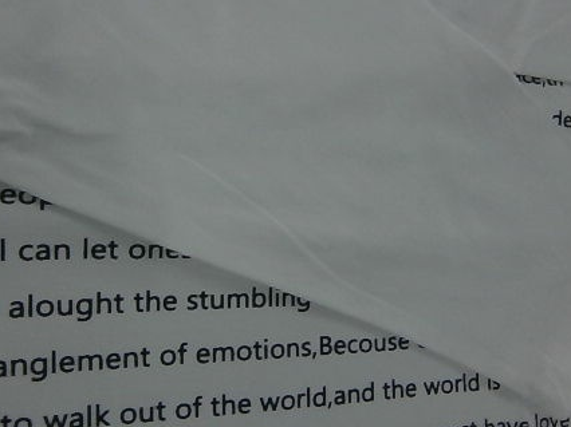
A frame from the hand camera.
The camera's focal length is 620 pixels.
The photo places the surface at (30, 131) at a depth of 9.4 inches.
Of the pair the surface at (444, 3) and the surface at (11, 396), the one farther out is the surface at (444, 3).
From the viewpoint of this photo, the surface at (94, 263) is 9.8 inches away.
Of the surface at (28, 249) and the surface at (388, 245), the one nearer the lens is the surface at (28, 249).
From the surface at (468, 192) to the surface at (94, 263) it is 7.0 inches.
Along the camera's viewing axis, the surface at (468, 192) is 12.1 inches out.
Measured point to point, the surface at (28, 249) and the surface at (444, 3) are 8.7 inches apart.
